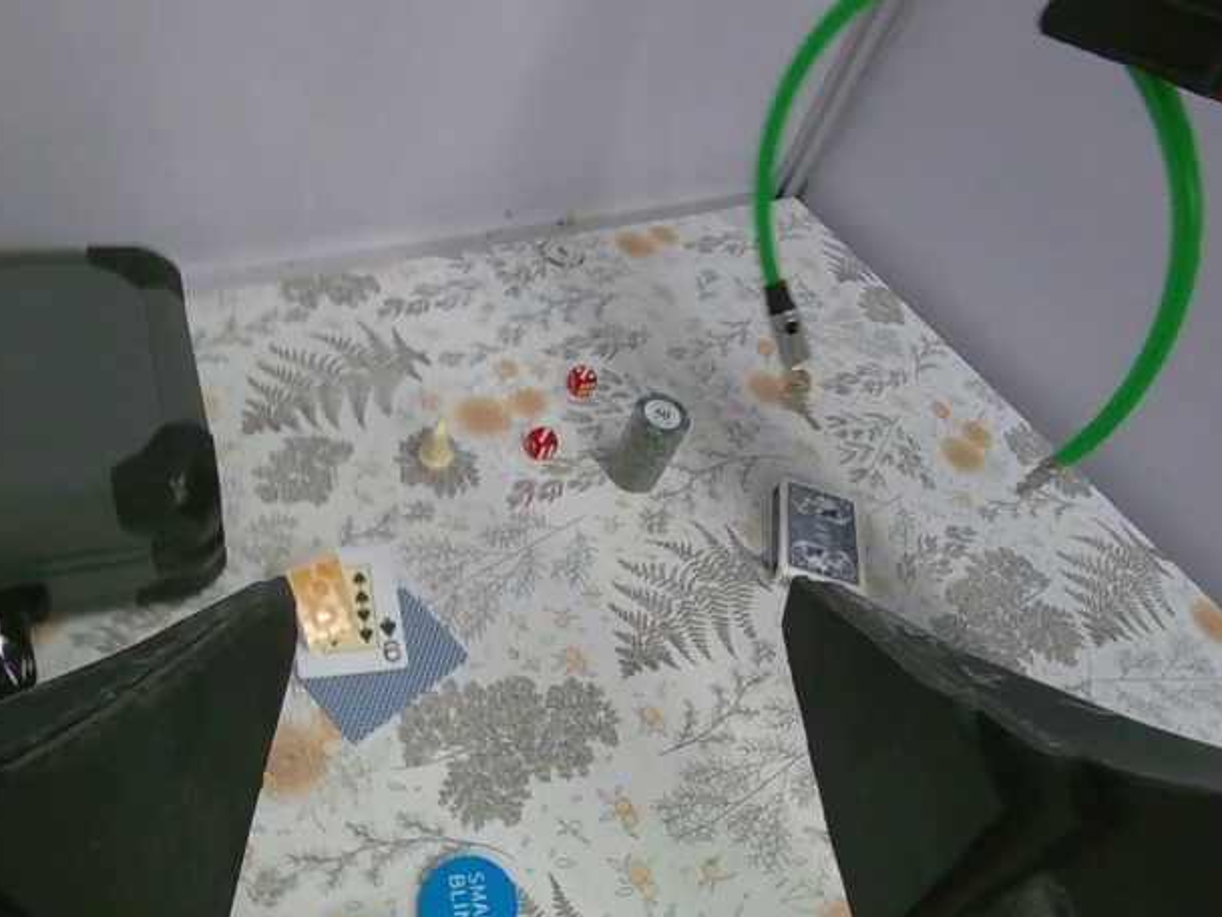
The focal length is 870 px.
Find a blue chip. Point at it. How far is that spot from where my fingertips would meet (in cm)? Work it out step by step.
Where the fingertips would meet: pixel (542, 601), depth ≈ 14.9 cm
Blue chip: pixel (471, 905), depth ≈ 43.2 cm
Forward = object depth - fingertip depth = 43.2 - 14.9 = 28.3 cm
Right of the fingertips ≈ -4.0 cm
Down from the fingertips ≈ 18.9 cm
Distance = √(forward² + right² + down²) = √(28.3² + (-4.0)² + 18.9²) = 34.3 cm
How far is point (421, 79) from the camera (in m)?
0.648
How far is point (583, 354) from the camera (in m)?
0.719
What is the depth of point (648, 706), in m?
0.532
